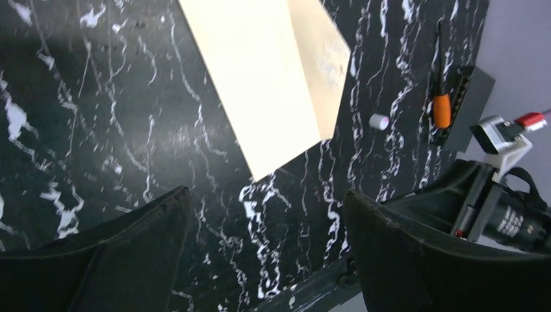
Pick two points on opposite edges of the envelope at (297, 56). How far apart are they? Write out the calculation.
True size ≈ 15.5 cm
Endpoints: (217, 91), (342, 38)
Size in the image = √((342 - 217)² + (91 - 38)²) = 136 px
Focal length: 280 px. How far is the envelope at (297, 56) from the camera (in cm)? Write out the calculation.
Depth = focal length · true size / size in the image = 280 · 15.5 / 136 = 31.9 cm
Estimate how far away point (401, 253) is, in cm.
8.5
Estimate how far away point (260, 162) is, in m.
0.356
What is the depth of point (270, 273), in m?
0.435
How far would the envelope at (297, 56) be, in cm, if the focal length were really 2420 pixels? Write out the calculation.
Depth = focal length · true size / size in the image = 2420 · 15.5 / 136 = 275.8 cm
